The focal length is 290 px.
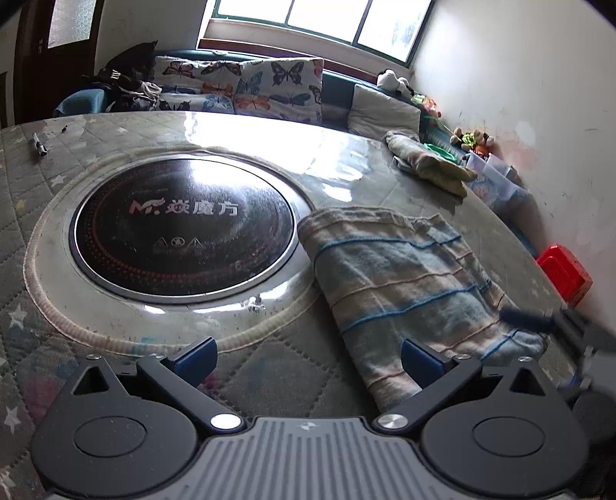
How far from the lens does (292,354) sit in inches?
7.02

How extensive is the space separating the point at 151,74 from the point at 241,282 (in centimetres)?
180.8

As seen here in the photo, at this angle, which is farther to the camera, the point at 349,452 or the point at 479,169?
the point at 479,169

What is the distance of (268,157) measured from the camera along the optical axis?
1.240ft

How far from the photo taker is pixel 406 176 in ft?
1.604

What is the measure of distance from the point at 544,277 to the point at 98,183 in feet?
2.295

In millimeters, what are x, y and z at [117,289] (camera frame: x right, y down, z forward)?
(-139, 13, 173)

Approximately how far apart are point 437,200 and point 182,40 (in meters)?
1.926

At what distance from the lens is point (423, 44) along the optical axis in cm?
205.4

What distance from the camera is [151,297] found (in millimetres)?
178

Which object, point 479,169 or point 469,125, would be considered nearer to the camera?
point 479,169

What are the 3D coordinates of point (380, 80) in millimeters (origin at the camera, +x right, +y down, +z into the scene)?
(551, -1485, 1823)

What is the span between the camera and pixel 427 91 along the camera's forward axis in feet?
7.030

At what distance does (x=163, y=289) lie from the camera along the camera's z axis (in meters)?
0.188

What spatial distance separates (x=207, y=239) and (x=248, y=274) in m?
0.053

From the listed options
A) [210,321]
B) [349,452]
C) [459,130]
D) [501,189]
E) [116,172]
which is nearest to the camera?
[349,452]

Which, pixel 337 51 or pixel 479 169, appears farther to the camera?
pixel 337 51

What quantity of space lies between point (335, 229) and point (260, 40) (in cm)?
251.3

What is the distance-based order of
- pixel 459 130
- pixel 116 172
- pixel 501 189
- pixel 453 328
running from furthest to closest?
pixel 459 130, pixel 501 189, pixel 116 172, pixel 453 328

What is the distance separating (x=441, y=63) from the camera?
1.906 m

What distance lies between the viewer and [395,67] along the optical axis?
2215 mm

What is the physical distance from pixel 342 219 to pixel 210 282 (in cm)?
11.4

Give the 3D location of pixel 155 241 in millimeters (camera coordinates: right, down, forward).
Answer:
(-130, -25, 217)
